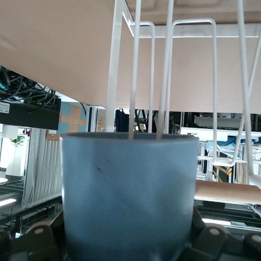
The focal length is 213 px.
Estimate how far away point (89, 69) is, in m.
0.418
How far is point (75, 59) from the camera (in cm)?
36.7
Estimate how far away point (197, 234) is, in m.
0.116
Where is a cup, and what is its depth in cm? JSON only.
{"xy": [129, 197], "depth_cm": 9.3}
